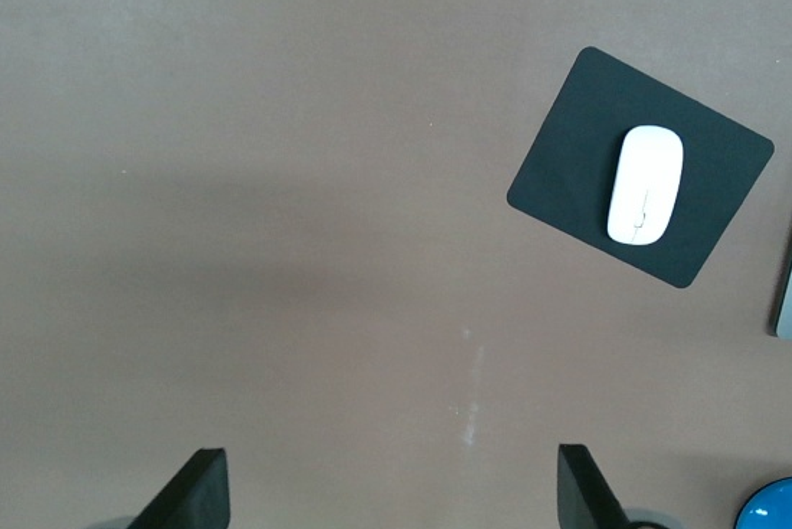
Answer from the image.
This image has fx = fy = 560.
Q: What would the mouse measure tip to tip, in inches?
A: About 4.4 inches, I think.
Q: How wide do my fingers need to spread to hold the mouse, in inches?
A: I'd say 2.3 inches.
